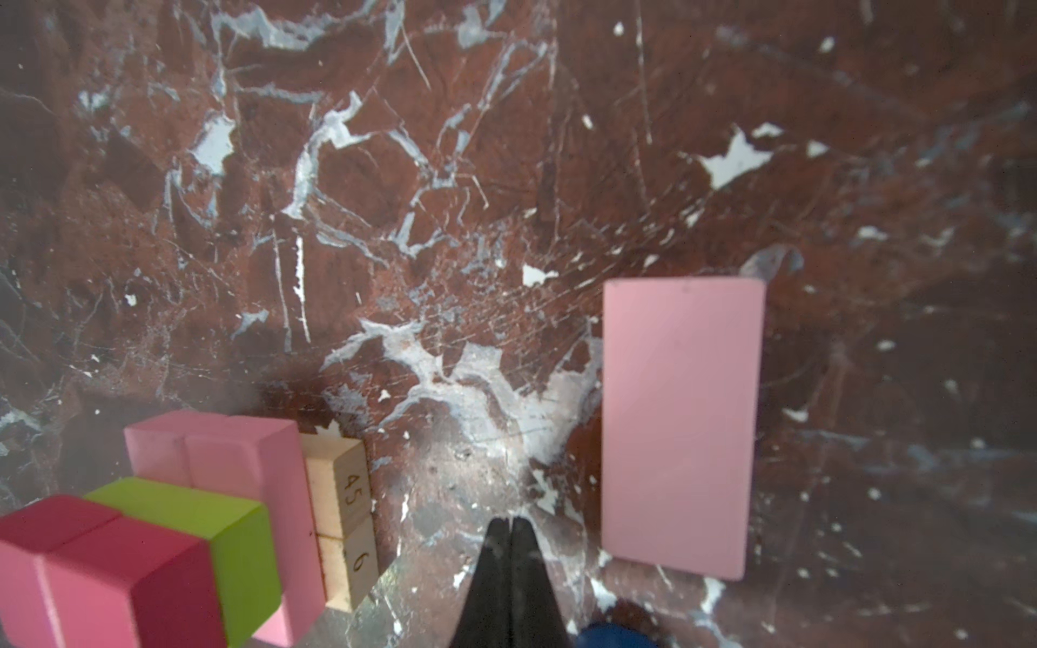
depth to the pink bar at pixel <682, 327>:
2.9 inches.
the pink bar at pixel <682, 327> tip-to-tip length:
2.4 inches.
